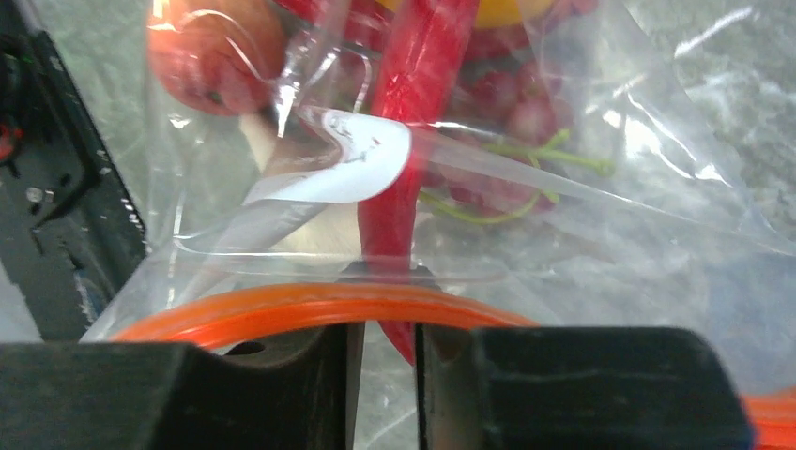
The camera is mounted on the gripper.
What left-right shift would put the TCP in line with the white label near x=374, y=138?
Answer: Left 0.2 cm.
